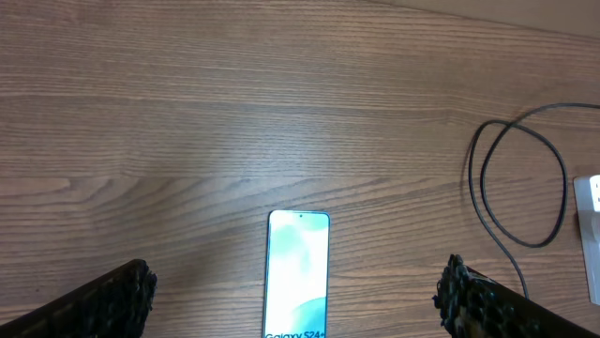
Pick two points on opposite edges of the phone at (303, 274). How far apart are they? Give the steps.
Actual size ≈ 7.4 cm
Edges: (266, 273), (327, 275)
Apparent size = √((327 − 266)² + (275 − 273)²) = 61 px
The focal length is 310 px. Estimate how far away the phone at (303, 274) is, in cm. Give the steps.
Distance from the camera = focal length × actual size ÷ apparent size = 310 × 7.4 ÷ 61 = 37.6 cm
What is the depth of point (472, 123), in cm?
46.3
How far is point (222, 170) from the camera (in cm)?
35.9
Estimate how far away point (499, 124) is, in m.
0.477
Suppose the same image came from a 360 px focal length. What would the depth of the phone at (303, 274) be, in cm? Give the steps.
Distance from the camera = focal length × actual size ÷ apparent size = 360 × 7.4 ÷ 61 = 43.7 cm
